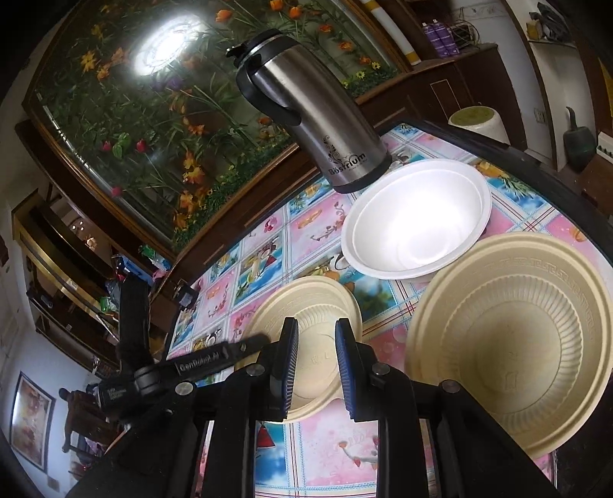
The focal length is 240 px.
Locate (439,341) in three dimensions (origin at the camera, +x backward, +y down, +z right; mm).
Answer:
(-143, 55, 90)

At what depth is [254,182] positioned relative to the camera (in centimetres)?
115.6

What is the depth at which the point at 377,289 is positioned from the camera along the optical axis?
23.9 centimetres

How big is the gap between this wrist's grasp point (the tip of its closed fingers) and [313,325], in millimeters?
134

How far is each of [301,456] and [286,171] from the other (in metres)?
1.181

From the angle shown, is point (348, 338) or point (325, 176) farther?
point (325, 176)

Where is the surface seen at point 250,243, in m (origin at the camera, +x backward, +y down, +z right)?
(-0.549, -0.049, -0.149)

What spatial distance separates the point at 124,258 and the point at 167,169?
794 millimetres

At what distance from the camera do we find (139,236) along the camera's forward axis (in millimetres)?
1260

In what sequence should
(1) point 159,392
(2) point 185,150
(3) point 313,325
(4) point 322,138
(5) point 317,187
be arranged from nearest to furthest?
(1) point 159,392 → (3) point 313,325 → (4) point 322,138 → (5) point 317,187 → (2) point 185,150

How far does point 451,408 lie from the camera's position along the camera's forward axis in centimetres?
5.5

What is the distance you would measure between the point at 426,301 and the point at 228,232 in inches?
52.59

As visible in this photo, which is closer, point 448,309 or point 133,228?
point 448,309

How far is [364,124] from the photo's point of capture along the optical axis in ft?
1.058

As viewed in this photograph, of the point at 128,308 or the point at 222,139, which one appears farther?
the point at 222,139

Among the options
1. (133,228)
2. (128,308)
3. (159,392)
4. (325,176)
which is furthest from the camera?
(133,228)

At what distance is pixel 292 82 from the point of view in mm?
256

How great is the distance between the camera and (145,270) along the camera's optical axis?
142.6cm

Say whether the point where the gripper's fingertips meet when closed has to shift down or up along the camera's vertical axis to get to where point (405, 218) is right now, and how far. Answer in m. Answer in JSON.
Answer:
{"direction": "up", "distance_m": 0.088}

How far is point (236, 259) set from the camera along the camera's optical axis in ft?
1.814

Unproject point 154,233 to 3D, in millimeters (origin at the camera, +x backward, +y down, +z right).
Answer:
(-1323, -206, -1069)

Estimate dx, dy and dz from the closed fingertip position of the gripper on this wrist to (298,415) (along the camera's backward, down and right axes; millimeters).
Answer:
(-19, 76, -12)

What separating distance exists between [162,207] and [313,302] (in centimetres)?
144.8

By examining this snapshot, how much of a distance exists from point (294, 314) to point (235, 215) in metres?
1.134

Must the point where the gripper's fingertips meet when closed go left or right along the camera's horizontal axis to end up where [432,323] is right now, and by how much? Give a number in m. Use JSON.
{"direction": "right", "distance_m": 0.079}

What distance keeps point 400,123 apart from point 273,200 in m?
0.900

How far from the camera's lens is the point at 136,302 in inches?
6.32
